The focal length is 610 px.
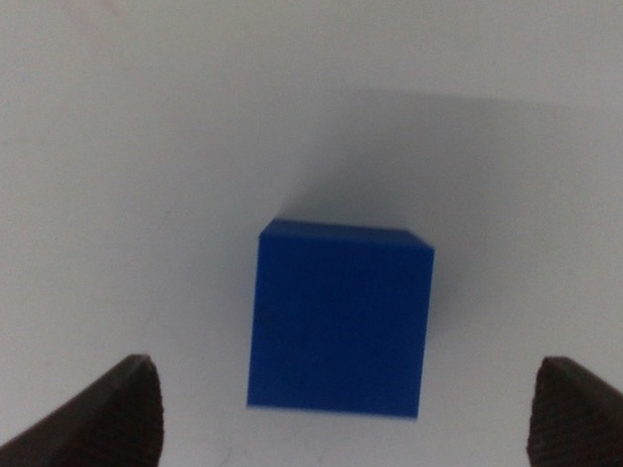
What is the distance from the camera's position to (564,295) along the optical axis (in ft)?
0.713

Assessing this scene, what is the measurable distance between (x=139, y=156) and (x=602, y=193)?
0.163 m

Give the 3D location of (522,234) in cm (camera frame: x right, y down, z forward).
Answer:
(7.5, 0.0, 21.6)

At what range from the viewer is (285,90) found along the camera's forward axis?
0.211 meters

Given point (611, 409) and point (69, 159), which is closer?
point (611, 409)

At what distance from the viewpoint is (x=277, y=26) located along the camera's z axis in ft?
0.687

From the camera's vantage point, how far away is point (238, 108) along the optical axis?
0.211m

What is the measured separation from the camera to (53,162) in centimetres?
21.3

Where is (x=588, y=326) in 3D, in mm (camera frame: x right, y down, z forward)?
(99, 33, 218)

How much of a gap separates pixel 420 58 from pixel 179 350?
133 mm

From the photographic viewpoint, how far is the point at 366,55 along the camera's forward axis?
0.210 meters

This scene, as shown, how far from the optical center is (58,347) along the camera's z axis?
21.8 cm

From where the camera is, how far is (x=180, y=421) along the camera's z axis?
220 mm

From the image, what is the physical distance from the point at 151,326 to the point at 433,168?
0.115 metres

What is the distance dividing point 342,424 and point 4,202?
14.4 centimetres

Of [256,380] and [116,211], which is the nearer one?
[256,380]

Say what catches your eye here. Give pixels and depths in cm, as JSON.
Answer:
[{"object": "blue cube", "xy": [342, 318], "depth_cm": 16.7}]

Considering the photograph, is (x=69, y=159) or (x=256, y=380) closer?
(x=256, y=380)
